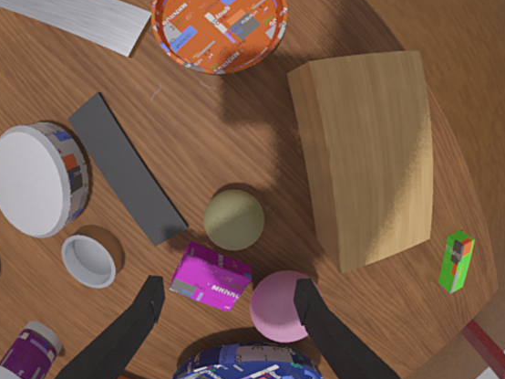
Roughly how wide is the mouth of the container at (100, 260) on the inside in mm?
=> 43
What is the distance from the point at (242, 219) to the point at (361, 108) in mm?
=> 91
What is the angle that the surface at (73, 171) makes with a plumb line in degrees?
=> 0
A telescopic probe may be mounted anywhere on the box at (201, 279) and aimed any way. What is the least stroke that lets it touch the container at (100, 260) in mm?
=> 44
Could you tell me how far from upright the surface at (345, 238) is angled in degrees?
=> 90
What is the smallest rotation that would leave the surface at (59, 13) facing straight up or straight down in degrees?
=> 0
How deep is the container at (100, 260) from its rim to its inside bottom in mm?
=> 15
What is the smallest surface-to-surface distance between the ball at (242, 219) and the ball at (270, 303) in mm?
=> 34
